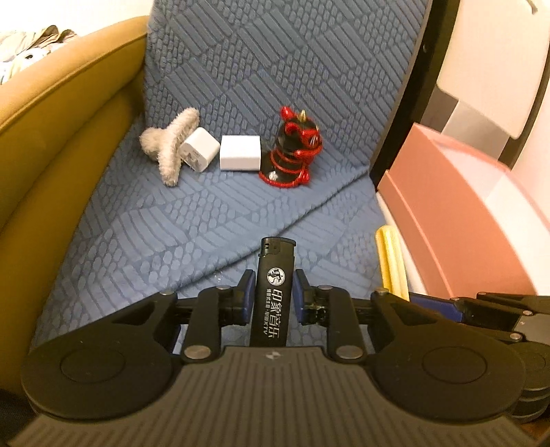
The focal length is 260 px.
What is the direct line distance between the point at (x=215, y=211) and the point at (x=315, y=318)?
(A) 29 in
(B) 8 in
(C) 16 in
(D) 5 in
Answer: B
Which of the two, the point at (x=466, y=280) or the point at (x=101, y=307), is further from the camera?
(A) the point at (x=466, y=280)
(B) the point at (x=101, y=307)
Answer: A
Tell me the distance between the point at (x=300, y=47) and the point at (x=169, y=131).
(A) 2 in
(B) 4 in
(C) 8 in
(D) 15 in
Answer: C
i need the depth for the point at (x=169, y=131)
(A) 6 in
(B) 12 in
(C) 8 in
Answer: B
What's the camera depth reading for the point at (x=315, y=318)?
(A) 2 in
(B) 4 in
(C) 7 in
(D) 1 in
Answer: B
From the camera, how far is the point at (x=215, y=211)?
(A) 6 in
(B) 3 in
(C) 11 in
Answer: C
Where along the depth axis is the point at (x=109, y=181), counting from the camera?
(A) 3 in
(B) 6 in
(C) 11 in
Answer: C
If you measured straight from the point at (x=109, y=181) to the point at (x=101, y=307) with a ruler, what would you get?
(A) 6 in
(B) 13 in
(C) 3 in
(D) 26 in
Answer: A
